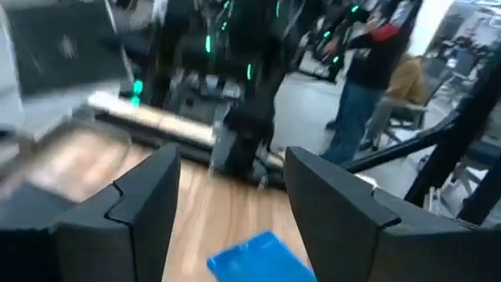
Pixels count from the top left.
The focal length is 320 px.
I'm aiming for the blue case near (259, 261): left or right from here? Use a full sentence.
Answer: The blue case near (259, 261) lies to the gripper's right.
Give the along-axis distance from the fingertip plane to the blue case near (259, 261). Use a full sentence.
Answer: In the gripper's forward direction, the gap from the tips to the blue case near (259, 261) measures 11.0 in.
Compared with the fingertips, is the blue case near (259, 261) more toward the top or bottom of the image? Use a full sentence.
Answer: The blue case near (259, 261) is nearer the bottom of the image than the fingertips.
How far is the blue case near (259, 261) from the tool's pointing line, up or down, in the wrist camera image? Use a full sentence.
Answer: In the wrist view, the vertical jog that puts the tool tip in line with the blue case near (259, 261) is 13.1 in down.
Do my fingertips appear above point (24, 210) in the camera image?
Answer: Yes.
